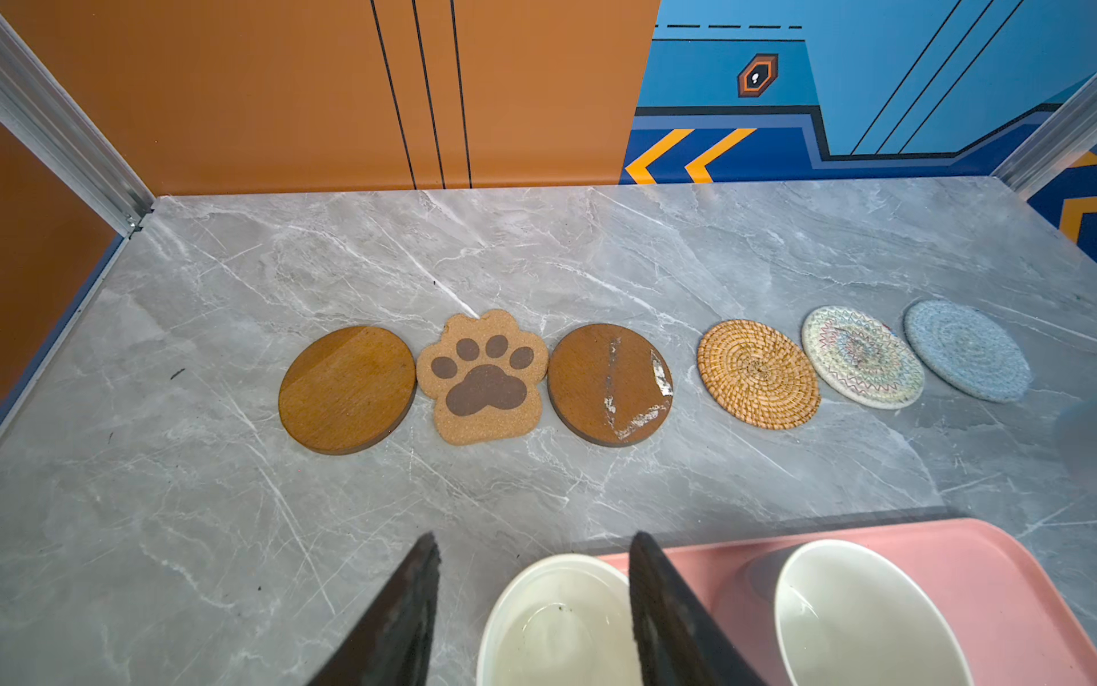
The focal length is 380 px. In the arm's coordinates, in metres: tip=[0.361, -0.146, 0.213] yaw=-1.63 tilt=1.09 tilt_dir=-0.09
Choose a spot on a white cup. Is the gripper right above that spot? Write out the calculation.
White cup: at (552, 629)
Going straight down, the gripper lands at: (517, 593)
Offset right in the picture ≈ 0.026 m
Offset up in the picture ≈ -0.011 m
Picture right, in the arm's axes = (cos(yaw), sin(yaw)) = (cos(-1.63), sin(-1.63)) = (-0.059, -0.998)
Picture up, in the arm's axes = (-sin(yaw), cos(yaw)) = (0.998, -0.059)
Move = offset right * picture right + offset up * picture up = 0.026 * (-0.059, -0.998) + (-0.011) * (0.998, -0.059) = (-0.013, -0.025) m
New position = tip + move = (0.361, -0.146) + (-0.013, -0.025) = (0.348, -0.171) m
Length of the move = sqrt((-0.013)^2 + (-0.025)^2) = 0.028 m
Lined up (within 0.02 m)? 0.028 >= 0.02, so no
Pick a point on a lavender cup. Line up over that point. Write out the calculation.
Lavender cup: at (861, 618)
Going straight down, the gripper lands at: (517, 593)
Offset right in the picture ≈ 0.198 m
Offset up in the picture ≈ -0.008 m
Picture right, in the arm's axes = (cos(yaw), sin(yaw)) = (cos(-1.63), sin(-1.63)) = (-0.059, -0.998)
Picture up, in the arm's axes = (-sin(yaw), cos(yaw)) = (0.998, -0.059)
Move = offset right * picture right + offset up * picture up = 0.198 * (-0.059, -0.998) + (-0.008) * (0.998, -0.059) = (-0.020, -0.197) m
New position = tip + move = (0.361, -0.146) + (-0.020, -0.197) = (0.341, -0.343) m
Length of the move = sqrt((-0.020)^2 + (-0.197)^2) = 0.198 m
Lined up before the move (within 0.02 m)? 0.198 >= 0.02, so no
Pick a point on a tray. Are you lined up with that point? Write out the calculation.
Tray: at (979, 570)
Going straight down, the gripper lands at: (517, 593)
Offset right in the picture ≈ 0.334 m
Offset up in the picture ≈ 0.018 m
Picture right, in the arm's axes = (cos(yaw), sin(yaw)) = (cos(-1.63), sin(-1.63)) = (-0.059, -0.998)
Picture up, in the arm's axes = (-sin(yaw), cos(yaw)) = (0.998, -0.059)
Move = offset right * picture right + offset up * picture up = 0.334 * (-0.059, -0.998) + 0.018 * (0.998, -0.059) = (-0.002, -0.334) m
New position = tip + move = (0.361, -0.146) + (-0.002, -0.334) = (0.359, -0.480) m
Length of the move = sqrt((-0.002)^2 + (-0.334)^2) = 0.334 m
Lined up (within 0.02 m)? 0.334 >= 0.02, so no
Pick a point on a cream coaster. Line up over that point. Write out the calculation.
Cream coaster: at (862, 357)
Going straight down, the gripper lands at: (517, 593)
Offset right in the picture ≈ 0.327 m
Offset up in the picture ≈ 0.182 m
Picture right, in the arm's axes = (cos(yaw), sin(yaw)) = (cos(-1.63), sin(-1.63)) = (-0.059, -0.998)
Picture up, in the arm's axes = (-sin(yaw), cos(yaw)) = (0.998, -0.059)
Move = offset right * picture right + offset up * picture up = 0.327 * (-0.059, -0.998) + 0.182 * (0.998, -0.059) = (0.162, -0.337) m
New position = tip + move = (0.361, -0.146) + (0.162, -0.337) = (0.523, -0.483) m
Length of the move = sqrt(0.162^2 + (-0.337)^2) = 0.374 m
Lined up before the move (within 0.02 m)? 0.374 >= 0.02, so no
